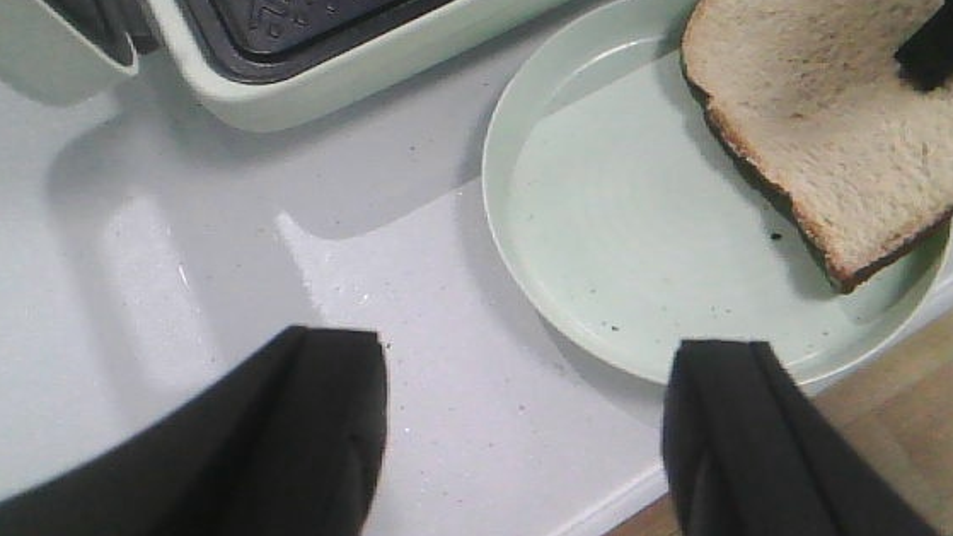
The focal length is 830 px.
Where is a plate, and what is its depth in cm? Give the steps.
Location: (635, 236)
Opposite edges: (527, 60), (845, 372)
Size in pixels = √((845 - 527)² + (372 - 60)²) = 445 px
True size ≈ 17.8 cm
Distance = focal length × true size / size in pixels = 830 × 17.8 / 445 = 33.2 cm
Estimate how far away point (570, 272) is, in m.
0.33
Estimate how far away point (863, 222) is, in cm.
31.2
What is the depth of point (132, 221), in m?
0.36
